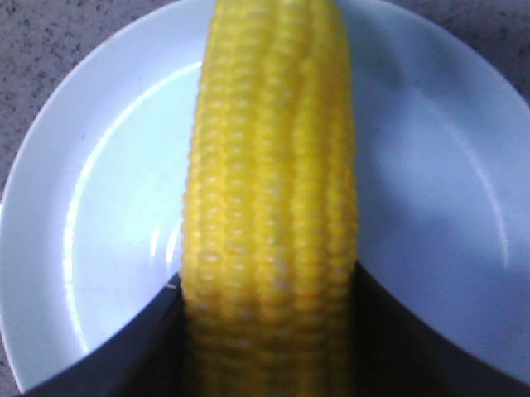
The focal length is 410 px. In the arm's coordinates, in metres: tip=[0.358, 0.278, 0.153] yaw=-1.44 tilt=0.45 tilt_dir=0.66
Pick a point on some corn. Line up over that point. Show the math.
Corn: at (269, 227)
Where the gripper would land: (272, 300)
Gap right in the picture ≈ 0.007 m
Gap up in the picture ≈ 0.023 m
Picture right, in the arm's axes = (cos(yaw), sin(yaw)) = (cos(-1.44), sin(-1.44)) = (0.130, -0.991)
Picture up, in the arm's axes = (-sin(yaw), cos(yaw)) = (0.991, 0.130)
Move = gap right × picture right + gap up × picture up = 0.007 × (0.130, -0.991) + 0.023 × (0.991, 0.130) = (0.024, -0.004) m
Target = tip + move = (0.358, 0.278) + (0.024, -0.004) = (0.382, 0.274) m
Distance to move = √(0.024² + (-0.004)²) = 0.024 m
Already lined up (within 0.02 m)? 0.024 ≥ 0.02, so no
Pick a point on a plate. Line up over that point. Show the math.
Plate: at (91, 236)
Where the gripper would land: (272, 300)
Gap right in the picture ≈ -0.074 m
Gap up in the picture ≈ 0.017 m
Picture right, in the arm's axes = (cos(yaw), sin(yaw)) = (cos(-1.44), sin(-1.44)) = (0.130, -0.991)
Picture up, in the arm's axes = (-sin(yaw), cos(yaw)) = (0.991, 0.130)
Move = gap right × picture right + gap up × picture up = -0.074 × (0.130, -0.991) + 0.017 × (0.991, 0.130) = (0.007, 0.076) m
Target = tip + move = (0.358, 0.278) + (0.007, 0.076) = (0.365, 0.354) m
Distance to move = √(0.007² + 0.076²) = 0.076 m
Already lined up (within 0.02 m)? 0.076 ≥ 0.02, so no
